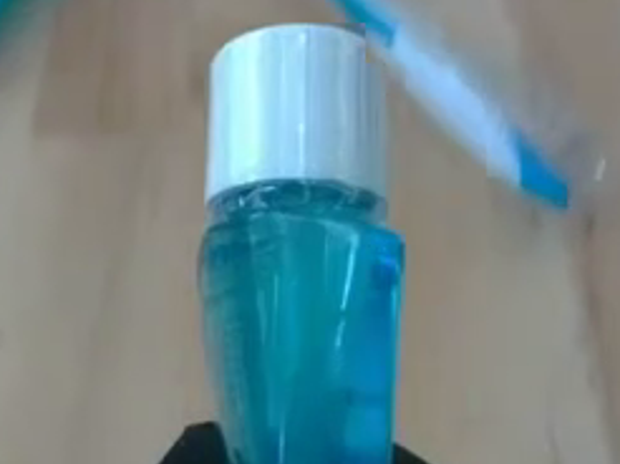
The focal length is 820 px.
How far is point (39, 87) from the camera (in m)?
0.234
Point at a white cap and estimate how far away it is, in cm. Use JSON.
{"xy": [296, 107], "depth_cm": 9.3}
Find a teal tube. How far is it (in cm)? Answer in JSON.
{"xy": [298, 341], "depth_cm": 8.8}
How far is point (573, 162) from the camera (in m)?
0.204
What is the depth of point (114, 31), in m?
0.243
